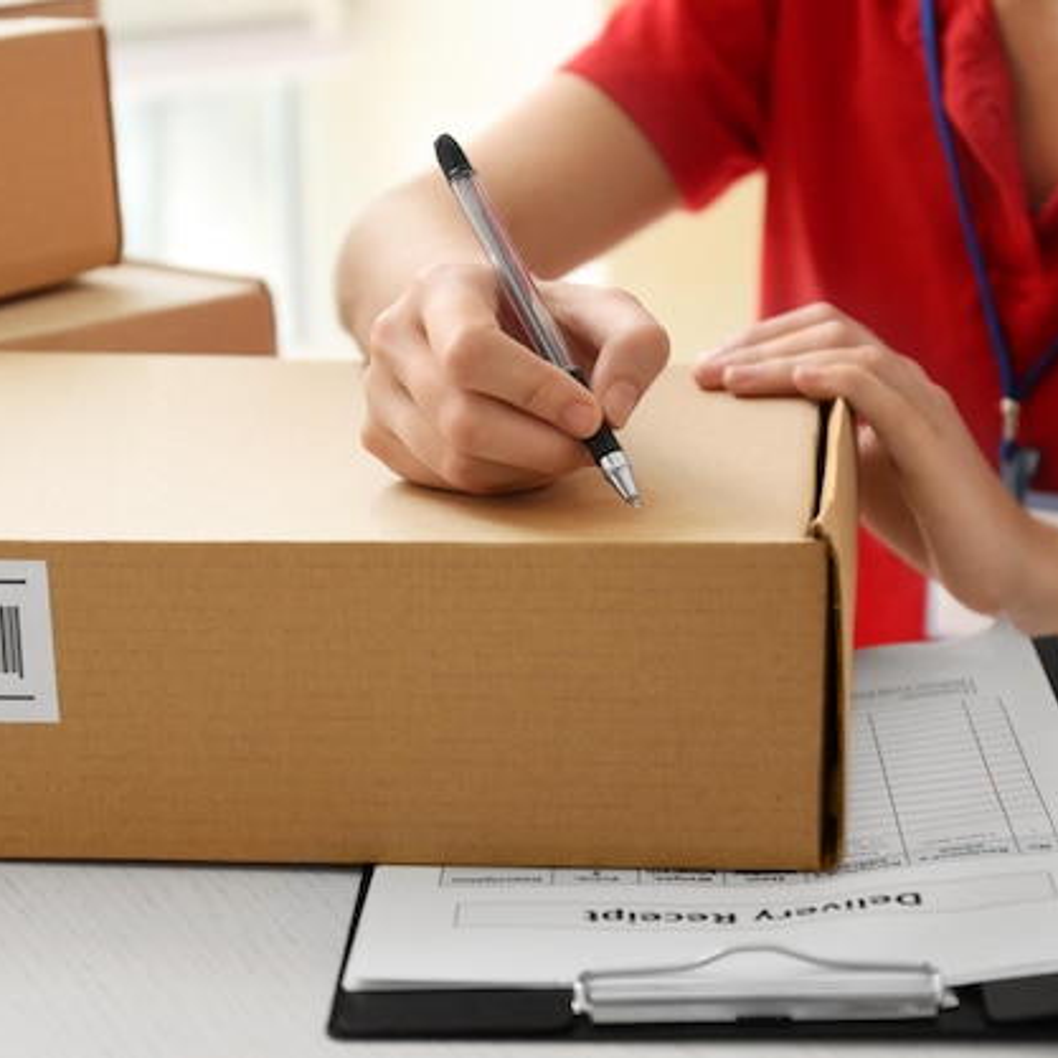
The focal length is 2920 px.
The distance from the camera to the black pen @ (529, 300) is 88.3 cm.
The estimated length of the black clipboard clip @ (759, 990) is 9.7 cm.
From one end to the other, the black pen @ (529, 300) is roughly 12.7 cm.
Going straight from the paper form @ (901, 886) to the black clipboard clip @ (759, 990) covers 6.8 cm.
